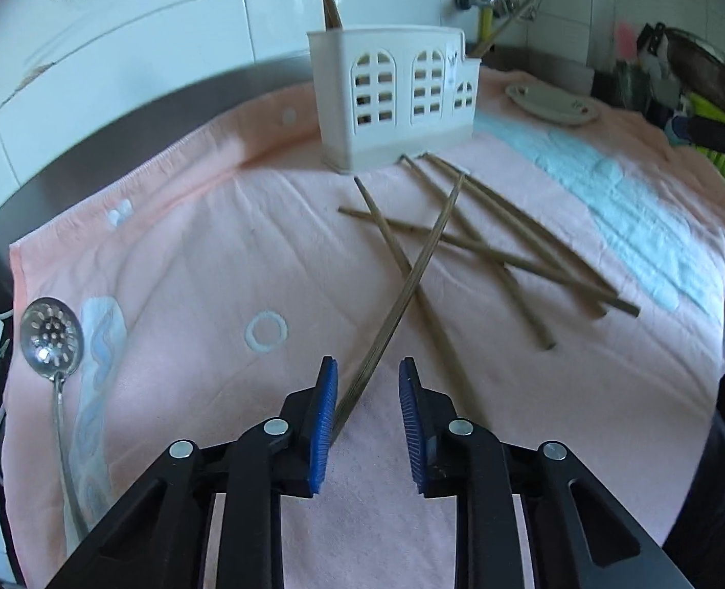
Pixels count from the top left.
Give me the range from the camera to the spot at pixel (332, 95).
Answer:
0.237 meters.
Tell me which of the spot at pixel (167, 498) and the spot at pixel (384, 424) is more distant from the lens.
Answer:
The spot at pixel (384, 424).
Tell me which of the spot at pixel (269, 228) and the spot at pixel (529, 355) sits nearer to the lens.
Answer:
The spot at pixel (529, 355).
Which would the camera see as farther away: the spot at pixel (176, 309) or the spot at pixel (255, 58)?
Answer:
The spot at pixel (255, 58).
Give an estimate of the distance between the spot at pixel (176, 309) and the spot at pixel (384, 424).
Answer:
0.155 meters.
